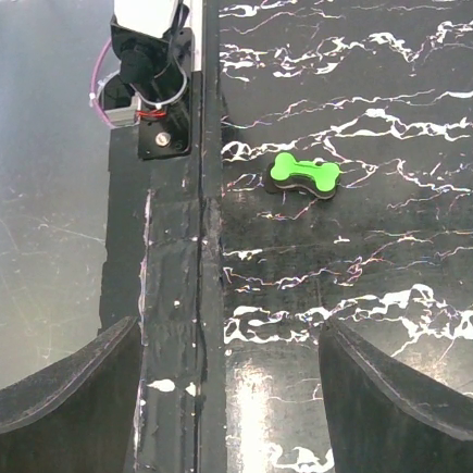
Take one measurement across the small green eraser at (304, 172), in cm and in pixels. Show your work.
Physical size ~ 7.3 cm
Opposite edges: (273, 166), (336, 180)
Size in the image = sqrt((336 - 273)**2 + (180 - 166)**2) = 65 px
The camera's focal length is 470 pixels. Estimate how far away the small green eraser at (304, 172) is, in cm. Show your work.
Distance = focal length * physical size / size in the image = 470 * 7.3 / 65 = 52.8 cm
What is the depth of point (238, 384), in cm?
48.9
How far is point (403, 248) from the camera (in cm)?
48.9
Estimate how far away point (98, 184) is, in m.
0.609
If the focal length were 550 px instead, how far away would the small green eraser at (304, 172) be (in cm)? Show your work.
Distance = focal length * physical size / size in the image = 550 * 7.3 / 65 = 61.8 cm
